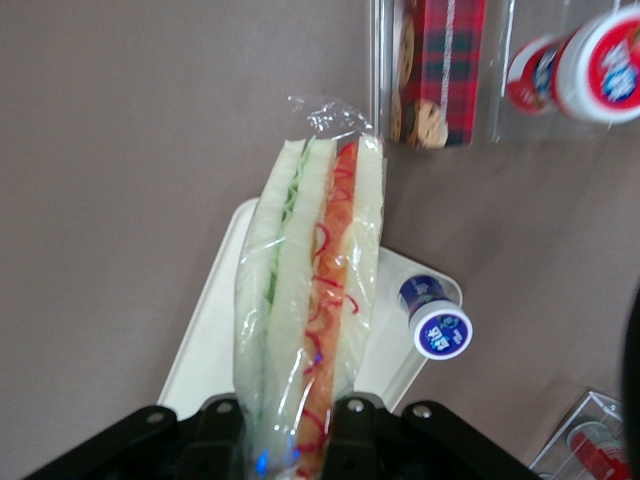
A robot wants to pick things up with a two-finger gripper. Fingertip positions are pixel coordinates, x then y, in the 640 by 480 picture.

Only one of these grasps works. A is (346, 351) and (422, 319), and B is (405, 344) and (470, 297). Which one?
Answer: B

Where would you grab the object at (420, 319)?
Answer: [[399, 334], [469, 301]]

